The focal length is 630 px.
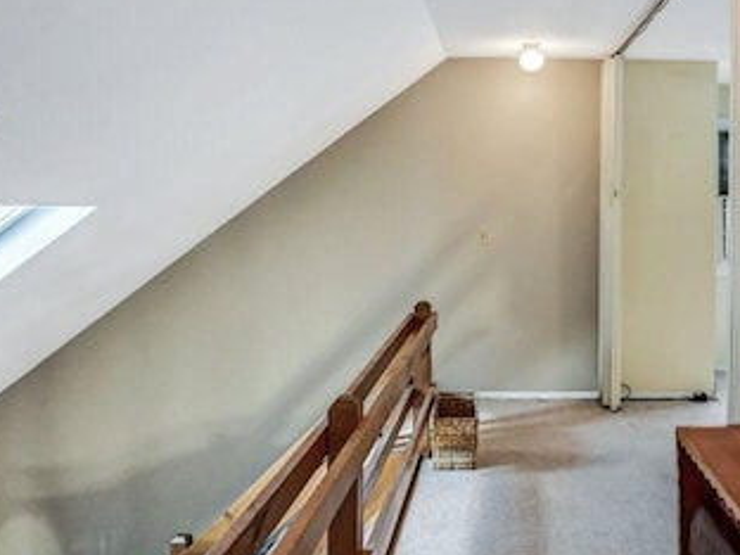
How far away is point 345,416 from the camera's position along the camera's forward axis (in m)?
1.78

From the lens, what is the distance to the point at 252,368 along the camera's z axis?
4562mm

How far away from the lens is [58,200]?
8.42 ft

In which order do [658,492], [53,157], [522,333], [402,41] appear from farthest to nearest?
[522,333]
[402,41]
[658,492]
[53,157]

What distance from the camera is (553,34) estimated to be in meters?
3.33

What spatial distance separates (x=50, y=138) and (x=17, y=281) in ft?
3.70

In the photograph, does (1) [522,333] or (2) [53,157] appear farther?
(1) [522,333]

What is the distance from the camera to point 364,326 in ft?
14.5

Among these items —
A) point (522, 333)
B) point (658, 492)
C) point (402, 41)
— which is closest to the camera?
point (658, 492)

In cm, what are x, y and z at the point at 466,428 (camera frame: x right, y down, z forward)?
(49, 71, 310)

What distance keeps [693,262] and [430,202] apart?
5.85 ft

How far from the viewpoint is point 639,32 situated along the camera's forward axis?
3.06 meters

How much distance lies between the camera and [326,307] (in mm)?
4435

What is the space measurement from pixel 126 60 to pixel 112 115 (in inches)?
11.7

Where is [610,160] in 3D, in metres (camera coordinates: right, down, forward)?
(1.51, -0.72, 3.65)

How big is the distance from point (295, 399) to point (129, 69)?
293cm

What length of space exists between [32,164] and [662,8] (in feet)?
8.44

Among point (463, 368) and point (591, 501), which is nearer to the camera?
point (591, 501)

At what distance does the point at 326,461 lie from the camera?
6.19 feet

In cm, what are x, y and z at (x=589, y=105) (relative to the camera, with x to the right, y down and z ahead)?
(147, -115, 391)

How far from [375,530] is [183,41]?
1.71 meters

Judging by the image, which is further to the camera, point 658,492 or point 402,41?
point 402,41

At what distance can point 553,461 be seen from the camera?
3174 mm
